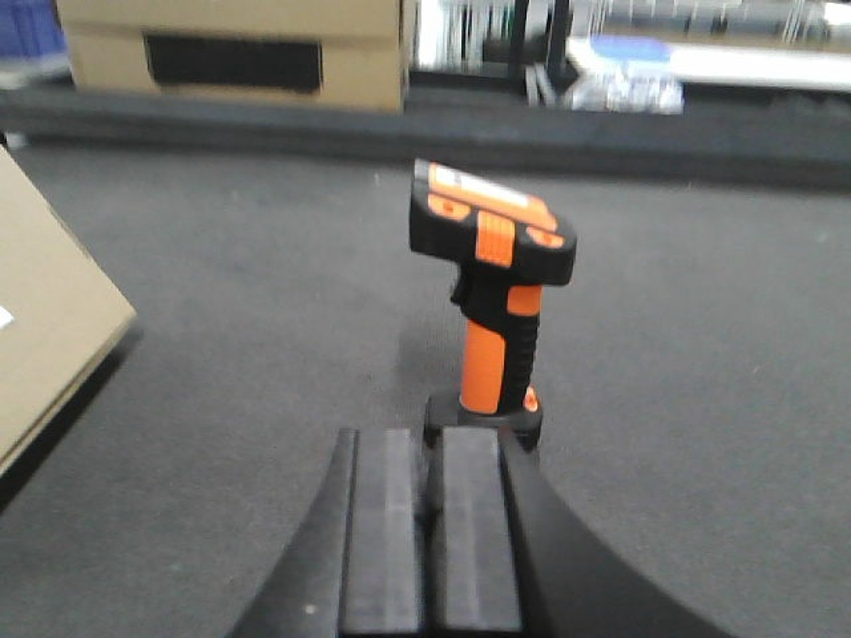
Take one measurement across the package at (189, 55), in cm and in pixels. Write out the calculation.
Physical size: about 48.6 cm
Edges: (71, 55), (408, 55)
Apparent size = 408 - 71 = 337 px
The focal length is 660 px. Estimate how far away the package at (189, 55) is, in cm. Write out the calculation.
Distance from the camera = focal length * physical size / apparent size = 660 * 48.6 / 337 = 95.2 cm
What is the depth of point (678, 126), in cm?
93.4
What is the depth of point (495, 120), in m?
0.947
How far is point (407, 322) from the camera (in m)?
0.585
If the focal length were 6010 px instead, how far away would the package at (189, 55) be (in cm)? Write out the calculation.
Distance from the camera = focal length * physical size / apparent size = 6010 * 48.6 / 337 = 866.7 cm
